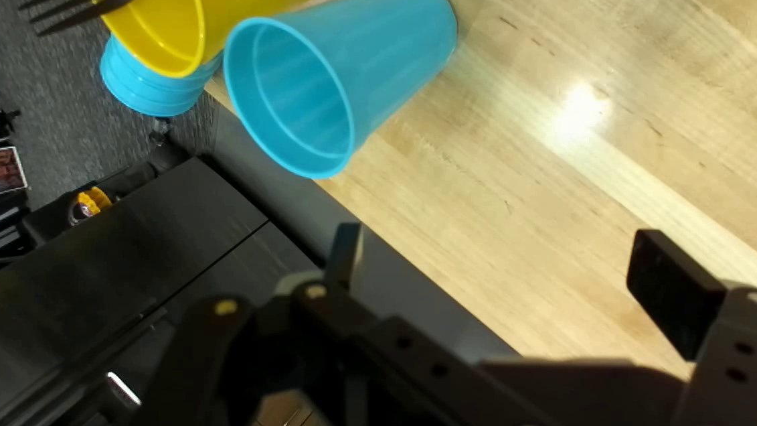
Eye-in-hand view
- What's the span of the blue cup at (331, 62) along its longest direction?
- 11.6 cm
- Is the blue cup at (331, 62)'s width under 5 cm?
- no
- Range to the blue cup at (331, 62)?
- 18.9 cm
